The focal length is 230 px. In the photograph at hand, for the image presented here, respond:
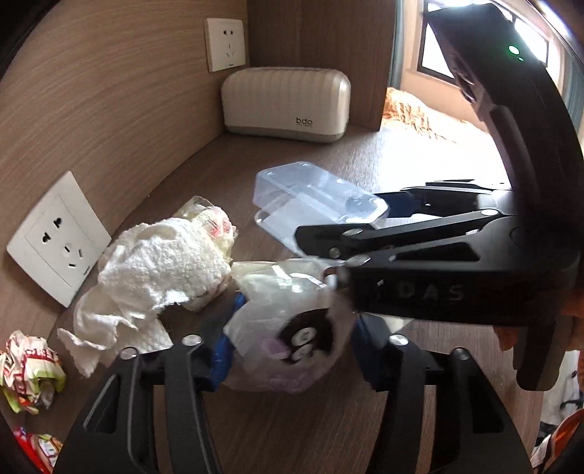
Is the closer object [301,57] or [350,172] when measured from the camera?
[350,172]

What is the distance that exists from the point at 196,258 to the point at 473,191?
0.502 ft

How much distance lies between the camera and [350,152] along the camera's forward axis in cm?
25.7

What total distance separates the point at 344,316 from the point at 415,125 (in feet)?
4.716

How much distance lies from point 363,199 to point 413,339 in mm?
96

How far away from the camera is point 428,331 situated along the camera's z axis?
4.62 inches

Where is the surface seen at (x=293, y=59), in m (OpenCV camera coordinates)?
(0.003, -0.290, 0.264)

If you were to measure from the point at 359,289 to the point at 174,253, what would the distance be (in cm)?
7.9

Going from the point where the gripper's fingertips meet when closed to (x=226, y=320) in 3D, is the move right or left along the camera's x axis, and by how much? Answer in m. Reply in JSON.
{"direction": "left", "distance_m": 0.028}

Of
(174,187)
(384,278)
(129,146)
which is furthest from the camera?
(174,187)

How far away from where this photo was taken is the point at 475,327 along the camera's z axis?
0.373ft

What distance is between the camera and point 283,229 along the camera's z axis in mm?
148

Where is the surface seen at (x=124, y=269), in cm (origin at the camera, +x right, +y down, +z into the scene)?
(-7.4, 1.1, 7.9)

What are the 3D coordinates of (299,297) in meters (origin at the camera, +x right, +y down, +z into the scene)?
(0.003, 0.019, 0.080)

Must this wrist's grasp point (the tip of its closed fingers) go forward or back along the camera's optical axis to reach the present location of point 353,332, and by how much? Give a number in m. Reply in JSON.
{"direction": "back", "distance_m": 0.041}

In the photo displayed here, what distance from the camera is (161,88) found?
0.534 ft

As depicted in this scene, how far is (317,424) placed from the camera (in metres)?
0.087

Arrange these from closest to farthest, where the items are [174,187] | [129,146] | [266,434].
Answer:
[266,434] < [129,146] < [174,187]

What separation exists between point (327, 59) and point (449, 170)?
0.245 metres

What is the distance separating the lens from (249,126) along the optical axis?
0.272 m

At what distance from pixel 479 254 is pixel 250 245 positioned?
142 mm

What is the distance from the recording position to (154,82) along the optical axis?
150mm

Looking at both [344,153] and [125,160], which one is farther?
[344,153]

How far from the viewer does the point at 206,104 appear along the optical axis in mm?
238

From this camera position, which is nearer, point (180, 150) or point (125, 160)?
point (125, 160)

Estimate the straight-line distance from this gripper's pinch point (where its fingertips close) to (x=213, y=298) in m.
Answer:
0.048

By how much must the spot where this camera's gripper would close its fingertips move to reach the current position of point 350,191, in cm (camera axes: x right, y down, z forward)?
(4.0, -7.1, 1.6)
